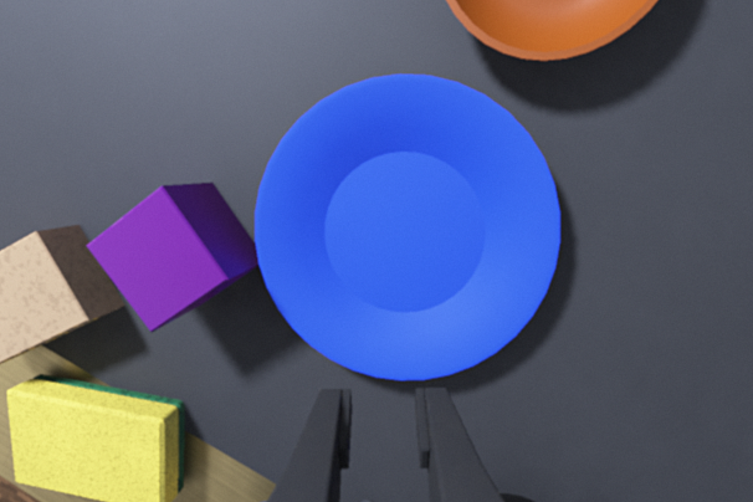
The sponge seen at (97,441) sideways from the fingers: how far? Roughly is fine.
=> 16 centimetres to the left
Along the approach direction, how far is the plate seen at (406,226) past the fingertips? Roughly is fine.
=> 12 centimetres
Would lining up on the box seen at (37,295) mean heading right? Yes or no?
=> No
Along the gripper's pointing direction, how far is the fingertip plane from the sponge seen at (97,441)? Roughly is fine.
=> 8 centimetres
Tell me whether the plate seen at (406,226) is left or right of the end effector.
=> Right
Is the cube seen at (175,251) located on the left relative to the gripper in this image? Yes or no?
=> Yes
